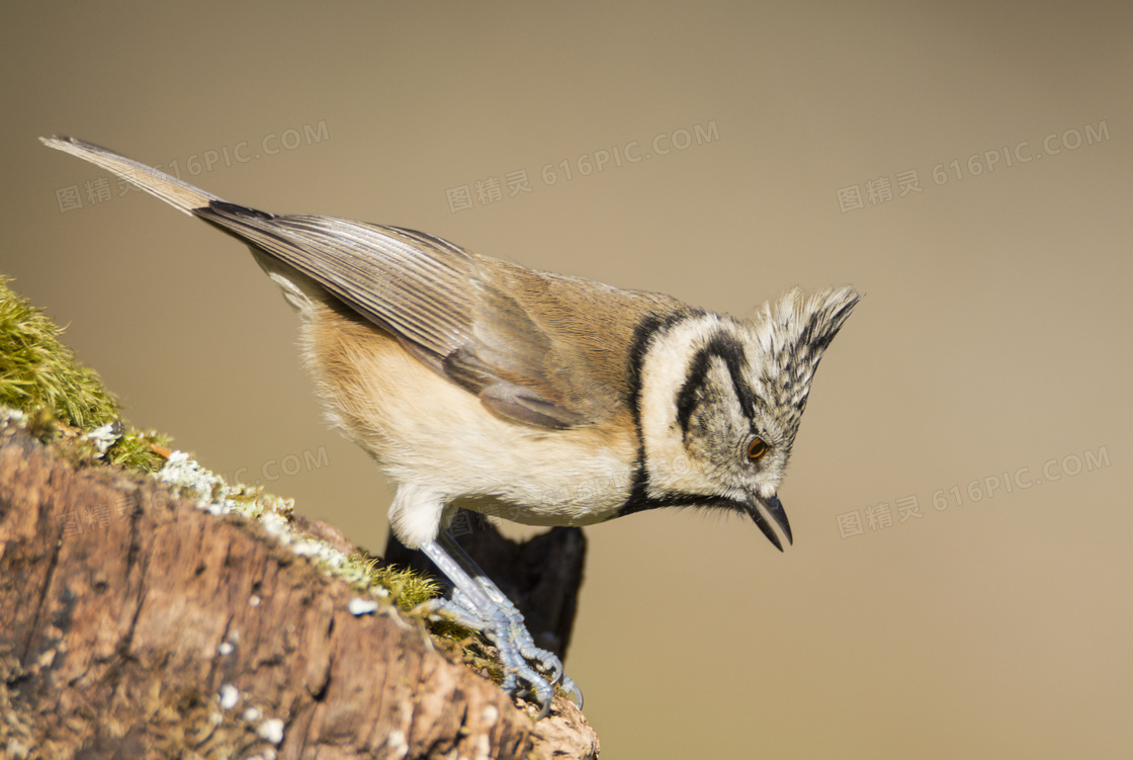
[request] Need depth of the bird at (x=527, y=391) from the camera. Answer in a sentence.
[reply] I'd estimate 132 mm.
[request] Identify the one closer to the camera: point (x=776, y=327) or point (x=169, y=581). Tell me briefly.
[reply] point (x=169, y=581)
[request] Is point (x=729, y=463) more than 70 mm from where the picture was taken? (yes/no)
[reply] yes
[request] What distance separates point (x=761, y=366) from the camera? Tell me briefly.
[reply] Roughly 137 mm.
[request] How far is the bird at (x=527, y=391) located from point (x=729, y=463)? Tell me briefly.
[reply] About 30 mm apart.
